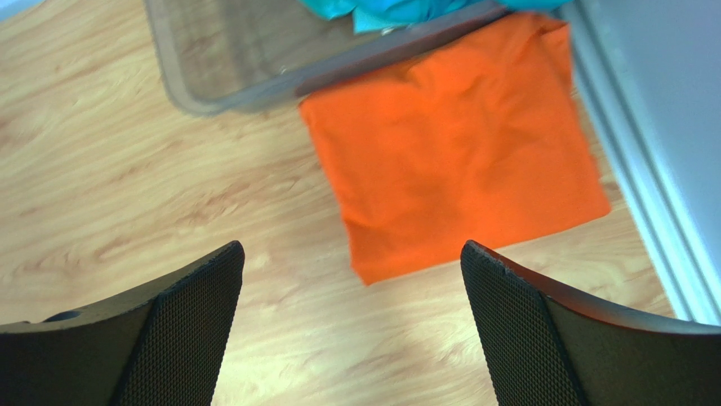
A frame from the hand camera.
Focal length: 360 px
Q1. I need to know: is the bin seen at 173,71 over 700mm from the camera? Return a boolean.
A1. false

Q2. Give a pixel on the orange shirt, and its distance along the optical axis in millimetres.
A2. 457,160, 339mm

